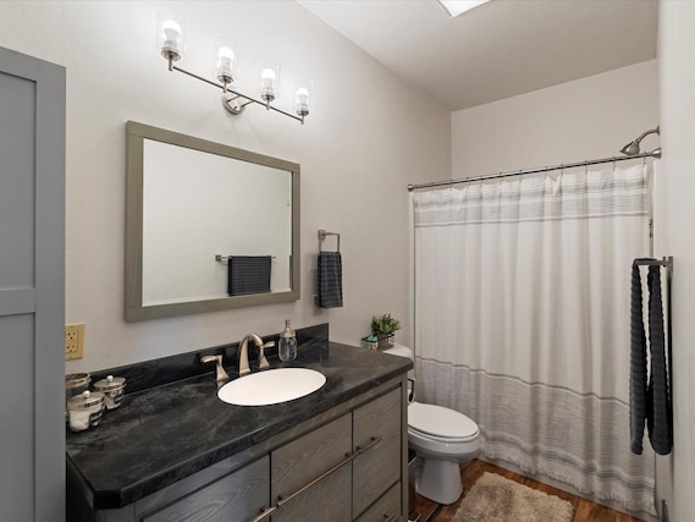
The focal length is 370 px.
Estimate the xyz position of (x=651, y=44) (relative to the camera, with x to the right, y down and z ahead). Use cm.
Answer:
(190, -135, 227)

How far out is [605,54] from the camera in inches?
94.8

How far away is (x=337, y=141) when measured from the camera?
7.20 ft

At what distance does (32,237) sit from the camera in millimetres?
723

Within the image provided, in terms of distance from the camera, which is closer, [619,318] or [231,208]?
[231,208]

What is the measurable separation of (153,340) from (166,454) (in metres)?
0.60

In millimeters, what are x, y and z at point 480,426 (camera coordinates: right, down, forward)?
(893, 1105, 2450)

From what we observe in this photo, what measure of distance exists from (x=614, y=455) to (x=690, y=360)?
64.3 inches

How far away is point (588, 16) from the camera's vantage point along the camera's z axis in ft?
6.72

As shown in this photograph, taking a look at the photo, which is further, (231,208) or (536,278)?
(536,278)

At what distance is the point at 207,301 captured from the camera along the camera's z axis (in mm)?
1553

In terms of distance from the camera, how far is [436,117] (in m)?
3.12

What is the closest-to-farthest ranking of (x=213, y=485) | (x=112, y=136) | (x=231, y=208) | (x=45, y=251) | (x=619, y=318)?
(x=45, y=251), (x=213, y=485), (x=112, y=136), (x=231, y=208), (x=619, y=318)

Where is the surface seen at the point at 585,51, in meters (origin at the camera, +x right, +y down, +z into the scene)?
(1.56, -1.37, 2.39)

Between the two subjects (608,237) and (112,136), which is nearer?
(112,136)

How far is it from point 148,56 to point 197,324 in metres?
1.05

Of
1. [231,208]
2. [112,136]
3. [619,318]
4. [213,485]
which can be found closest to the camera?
[213,485]

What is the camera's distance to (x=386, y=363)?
5.19 ft

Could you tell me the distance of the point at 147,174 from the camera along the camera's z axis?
1379 millimetres

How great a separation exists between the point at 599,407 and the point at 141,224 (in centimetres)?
245

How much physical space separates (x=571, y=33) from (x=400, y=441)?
2.51m

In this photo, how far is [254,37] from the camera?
174 centimetres

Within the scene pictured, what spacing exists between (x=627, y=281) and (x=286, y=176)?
1.90 metres
